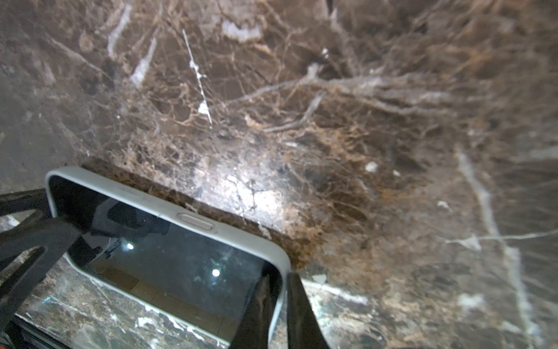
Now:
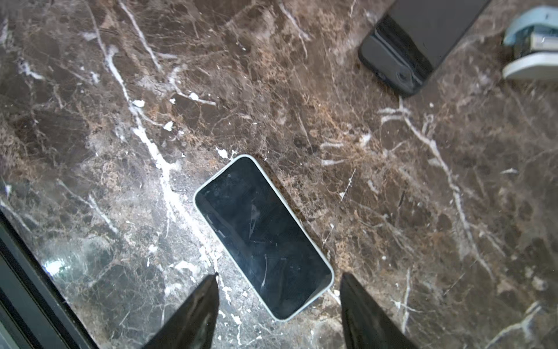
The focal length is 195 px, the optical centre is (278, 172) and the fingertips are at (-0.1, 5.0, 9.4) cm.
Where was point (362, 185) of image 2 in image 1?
[219, 52]
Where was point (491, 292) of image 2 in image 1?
out of view
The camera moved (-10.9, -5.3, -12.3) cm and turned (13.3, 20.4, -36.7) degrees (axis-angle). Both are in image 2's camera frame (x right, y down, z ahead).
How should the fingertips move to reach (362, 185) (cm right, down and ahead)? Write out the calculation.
In image 1: (219, 52)
Lens distortion: small
With the camera's turn undone = (219, 52) rotated by (-13.3, -20.4, 36.7) degrees = (224, 65)
Parallax in x = 224 - 362 = -138 px
Pixels from centre = 224 - 278 = -54 px
Depth = (focal length × move right - pixels from centre × move ahead) / parallax = (195 × (-10.9) - (-54) × (-12.3)) / (-138) = (-2125.5 - 664.2) / (-138) = -2789.7 / (-138) = 20.2 cm
Right of the camera ≈ 8.6 cm
Down from the camera ≈ 1.2 cm
From the fingertips = (right, down, depth) - fingertips = (8.6, 1.2, 20.2) - (-0.1, 5.0, 9.4) = (8.7, -3.8, 10.8) cm
If I closed now, would that point be between the fingertips? no
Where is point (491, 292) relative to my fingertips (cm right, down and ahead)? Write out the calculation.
In image 1: out of view, so can't triangulate
Depth by eye ≈ 19.7 cm
Right of the camera ≈ 21.6 cm
Down from the camera ≈ 11.3 cm
From the fingertips = (right, down, depth) - fingertips = (21.6, 11.3, 19.7) - (-0.1, 5.0, 9.4) = (21.7, 6.3, 10.3) cm
If I closed now, would that point be between the fingertips? no
